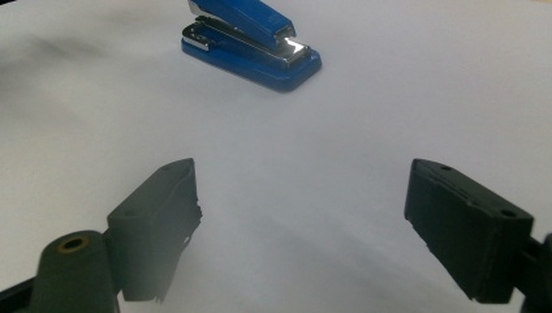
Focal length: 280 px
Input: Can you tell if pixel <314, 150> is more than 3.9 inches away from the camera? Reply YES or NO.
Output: YES
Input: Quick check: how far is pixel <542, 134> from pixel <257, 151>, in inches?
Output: About 6.6 inches.
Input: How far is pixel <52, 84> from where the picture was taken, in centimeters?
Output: About 25.4 centimeters.
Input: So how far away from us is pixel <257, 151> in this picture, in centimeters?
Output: Roughly 17.7 centimeters.
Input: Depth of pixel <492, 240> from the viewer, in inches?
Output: 2.5 inches.
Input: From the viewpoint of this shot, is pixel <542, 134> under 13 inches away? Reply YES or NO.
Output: YES
